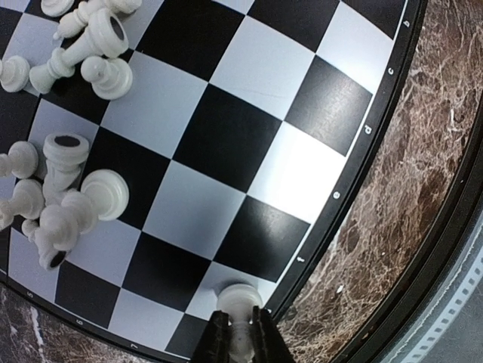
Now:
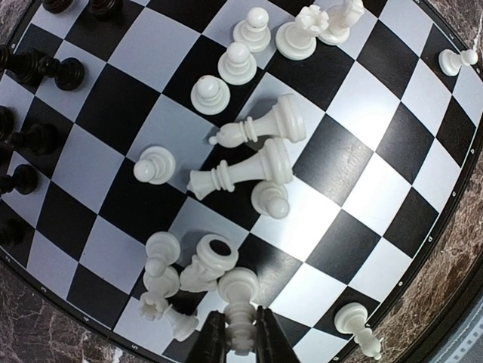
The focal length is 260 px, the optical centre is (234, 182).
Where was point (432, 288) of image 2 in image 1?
[399, 215]
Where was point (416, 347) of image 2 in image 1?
[395, 299]
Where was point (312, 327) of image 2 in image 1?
[212, 261]
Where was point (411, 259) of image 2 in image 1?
[344, 156]
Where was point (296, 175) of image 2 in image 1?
[143, 52]
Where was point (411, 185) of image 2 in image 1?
[315, 53]
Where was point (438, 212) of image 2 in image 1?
[371, 93]
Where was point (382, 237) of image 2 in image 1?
[283, 121]
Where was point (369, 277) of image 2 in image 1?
[279, 182]
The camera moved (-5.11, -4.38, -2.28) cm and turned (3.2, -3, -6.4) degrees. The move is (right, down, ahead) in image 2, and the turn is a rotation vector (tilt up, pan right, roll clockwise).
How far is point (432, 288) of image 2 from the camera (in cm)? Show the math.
Match in image 1: (399, 215)
Lens distortion: too large to triangulate
Estimated depth ≈ 14.7 cm
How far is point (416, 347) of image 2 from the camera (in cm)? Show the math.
Match in image 1: (395, 299)
Lens distortion: too large to triangulate
Estimated depth ≈ 15.8 cm
